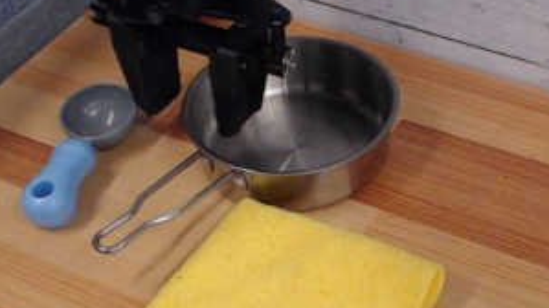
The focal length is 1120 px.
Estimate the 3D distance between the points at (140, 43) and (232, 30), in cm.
5.1
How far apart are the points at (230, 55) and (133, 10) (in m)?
0.057
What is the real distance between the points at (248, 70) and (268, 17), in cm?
3.0
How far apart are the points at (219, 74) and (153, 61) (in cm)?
4.9
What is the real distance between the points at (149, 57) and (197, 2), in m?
0.054
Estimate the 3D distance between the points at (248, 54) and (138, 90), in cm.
6.7
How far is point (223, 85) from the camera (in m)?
0.489
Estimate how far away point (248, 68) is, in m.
0.486
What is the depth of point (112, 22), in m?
0.496
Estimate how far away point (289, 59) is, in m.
0.485
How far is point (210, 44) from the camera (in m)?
0.491
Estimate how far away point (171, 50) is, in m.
0.529
